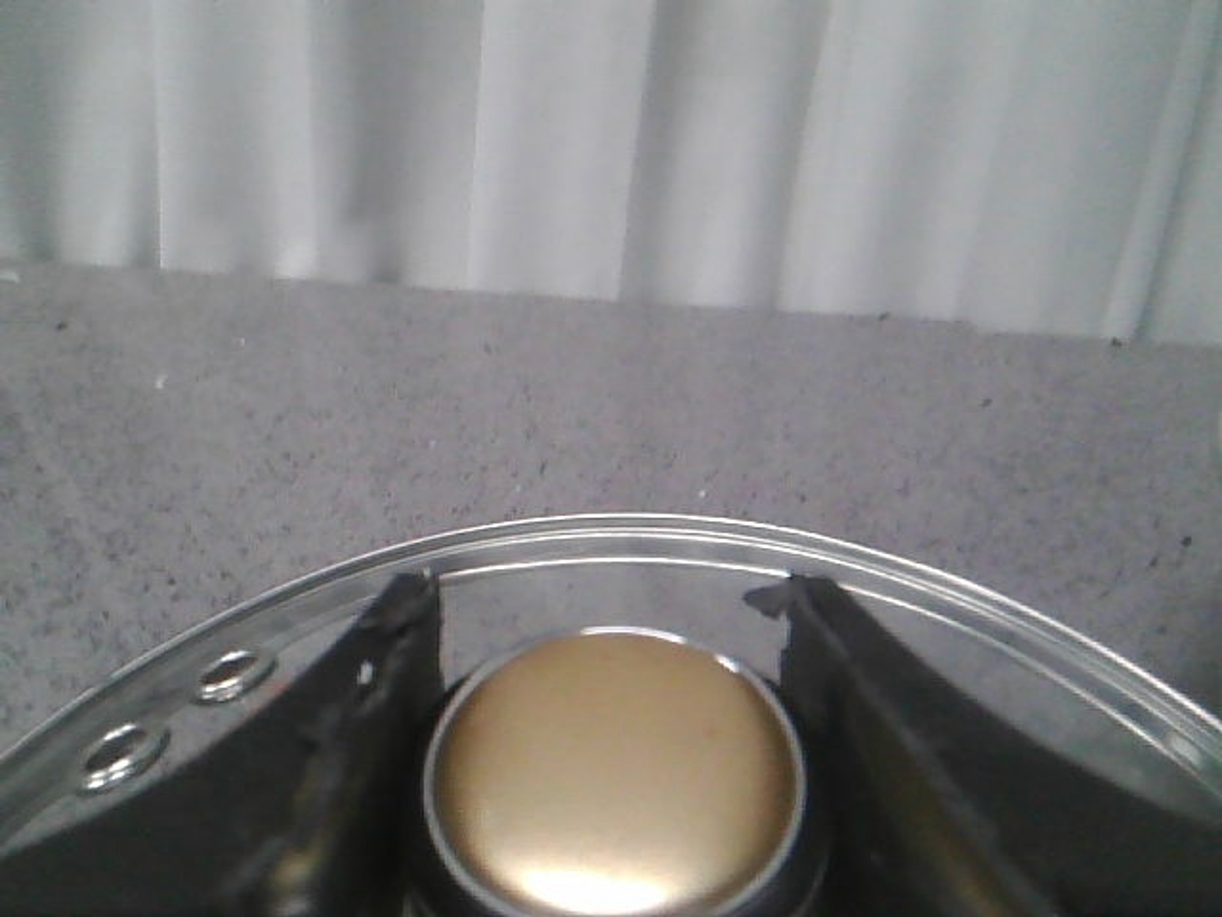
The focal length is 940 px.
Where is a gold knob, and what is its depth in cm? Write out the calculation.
Pixel: (611, 774)
Opposite edges: (422, 771), (808, 771)
Span in the image = 808 − 422 = 386 px
True span ≈ 3.8 cm
Distance = focal length × true span / span in the image = 940 × 3.8 / 386 = 9.3 cm
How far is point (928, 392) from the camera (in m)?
0.469
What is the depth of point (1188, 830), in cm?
6.7
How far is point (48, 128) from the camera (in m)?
0.545
